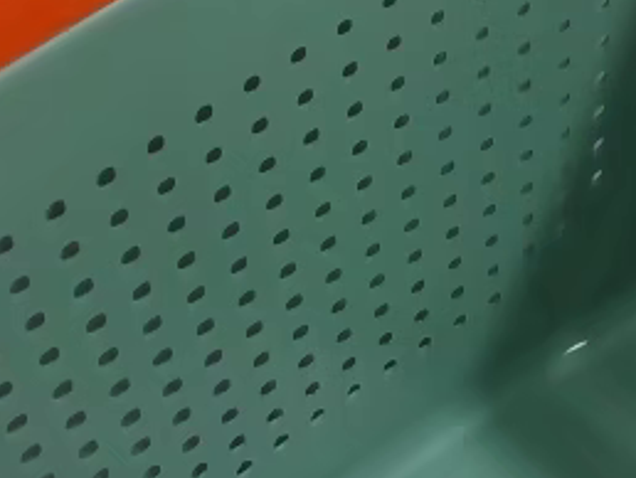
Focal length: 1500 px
the surface at (75, 176) depth: 24.0cm.
the surface at (112, 70) range from camera: 23.2cm.
dist the surface at (112, 70) to the surface at (75, 176): 1.9cm.
proximity winner the surface at (269, 176) vs the surface at (467, 328): The surface at (269, 176).
d(the surface at (269, 176), the surface at (457, 38)): 4.5cm.
camera range to the surface at (457, 38): 28.4cm.
